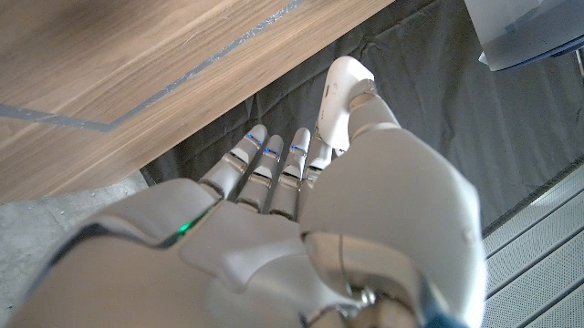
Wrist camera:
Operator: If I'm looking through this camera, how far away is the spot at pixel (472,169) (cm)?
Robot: Approximately 72 centimetres
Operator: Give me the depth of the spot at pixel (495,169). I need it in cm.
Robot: Approximately 73 centimetres
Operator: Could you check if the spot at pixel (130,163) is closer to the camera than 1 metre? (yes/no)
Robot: Yes
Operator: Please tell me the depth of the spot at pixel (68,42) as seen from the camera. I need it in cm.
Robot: Approximately 19 centimetres
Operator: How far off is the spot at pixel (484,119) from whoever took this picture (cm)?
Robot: Approximately 71 centimetres
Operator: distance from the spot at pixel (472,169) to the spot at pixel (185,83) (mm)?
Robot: Approximately 907 millimetres
